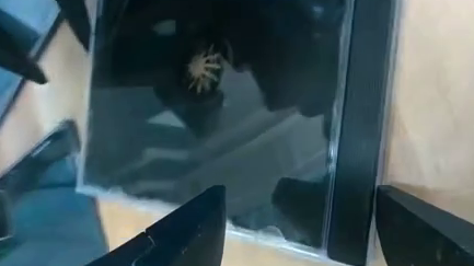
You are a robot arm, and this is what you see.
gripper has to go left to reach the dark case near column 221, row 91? yes
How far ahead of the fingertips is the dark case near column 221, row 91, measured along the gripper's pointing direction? about 4.7 cm
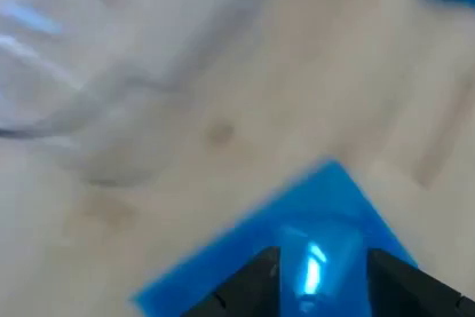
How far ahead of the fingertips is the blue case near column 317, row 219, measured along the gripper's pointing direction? about 11.6 cm
